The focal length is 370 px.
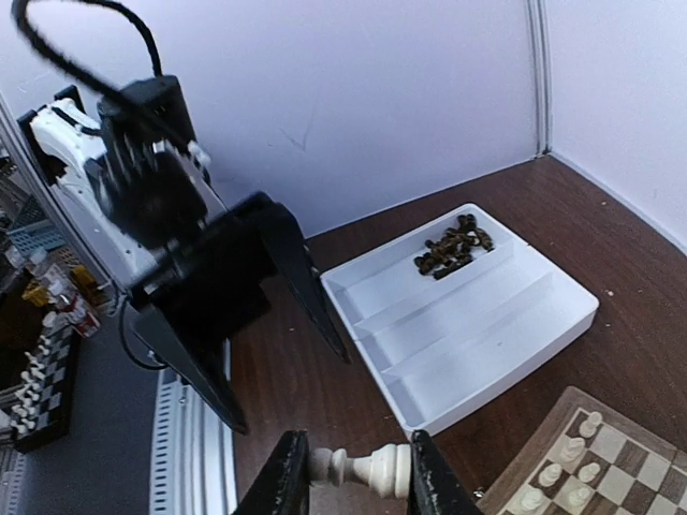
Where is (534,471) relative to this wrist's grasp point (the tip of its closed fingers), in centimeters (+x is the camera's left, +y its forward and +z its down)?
(-16.8, 17.2, 14.5)

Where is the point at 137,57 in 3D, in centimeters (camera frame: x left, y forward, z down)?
(34.2, 46.3, -32.0)

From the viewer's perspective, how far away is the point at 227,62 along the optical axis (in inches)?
20.25

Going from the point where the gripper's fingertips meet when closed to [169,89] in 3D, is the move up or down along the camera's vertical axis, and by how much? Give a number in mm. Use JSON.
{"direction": "up", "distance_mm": 155}

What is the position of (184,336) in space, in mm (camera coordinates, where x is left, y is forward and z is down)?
(87, 176, 43)

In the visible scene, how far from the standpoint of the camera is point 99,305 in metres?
0.68

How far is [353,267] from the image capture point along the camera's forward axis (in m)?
0.54

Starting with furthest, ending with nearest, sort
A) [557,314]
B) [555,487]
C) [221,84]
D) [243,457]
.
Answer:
[221,84]
[557,314]
[243,457]
[555,487]

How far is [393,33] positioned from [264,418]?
0.62 metres

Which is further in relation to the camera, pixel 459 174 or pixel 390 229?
pixel 459 174

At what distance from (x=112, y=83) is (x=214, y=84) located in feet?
0.59

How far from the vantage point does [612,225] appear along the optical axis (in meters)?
0.49

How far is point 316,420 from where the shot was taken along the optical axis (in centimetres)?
39.5

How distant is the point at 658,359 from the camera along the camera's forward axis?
0.31 meters

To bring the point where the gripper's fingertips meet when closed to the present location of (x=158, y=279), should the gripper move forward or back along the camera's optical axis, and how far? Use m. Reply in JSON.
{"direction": "forward", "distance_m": 0.091}

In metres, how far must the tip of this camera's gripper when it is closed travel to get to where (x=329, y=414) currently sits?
0.33

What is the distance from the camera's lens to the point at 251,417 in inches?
16.34

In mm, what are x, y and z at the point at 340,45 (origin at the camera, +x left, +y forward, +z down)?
(13, 542, -349)

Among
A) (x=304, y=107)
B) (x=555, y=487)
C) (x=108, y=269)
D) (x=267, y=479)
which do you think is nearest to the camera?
(x=267, y=479)

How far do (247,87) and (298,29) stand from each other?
0.423ft

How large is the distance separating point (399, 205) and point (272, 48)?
364 mm

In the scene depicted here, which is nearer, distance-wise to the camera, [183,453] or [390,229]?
[183,453]

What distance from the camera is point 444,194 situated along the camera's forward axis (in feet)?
2.19

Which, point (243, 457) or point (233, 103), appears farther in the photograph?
point (233, 103)

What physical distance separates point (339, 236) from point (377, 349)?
26.3 centimetres

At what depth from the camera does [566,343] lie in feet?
1.21

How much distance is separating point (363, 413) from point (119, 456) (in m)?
0.36
